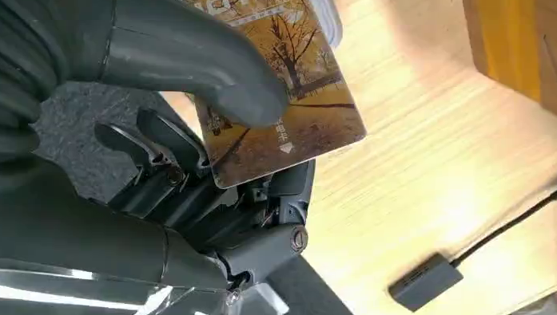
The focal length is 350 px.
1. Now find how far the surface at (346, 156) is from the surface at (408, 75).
75 mm
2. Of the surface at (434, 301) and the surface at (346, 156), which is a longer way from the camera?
the surface at (434, 301)
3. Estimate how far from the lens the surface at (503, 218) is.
392 mm
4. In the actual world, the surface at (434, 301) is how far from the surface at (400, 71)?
361 mm
